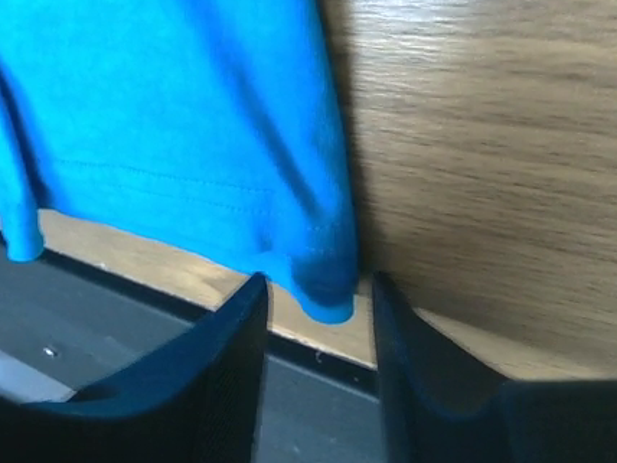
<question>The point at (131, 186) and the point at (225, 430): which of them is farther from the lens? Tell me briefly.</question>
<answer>The point at (131, 186) is farther.</answer>
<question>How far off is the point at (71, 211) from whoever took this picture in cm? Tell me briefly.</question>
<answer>About 20.6 centimeters.</answer>
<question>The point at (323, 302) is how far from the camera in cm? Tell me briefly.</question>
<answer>Around 15.0 centimeters.</answer>
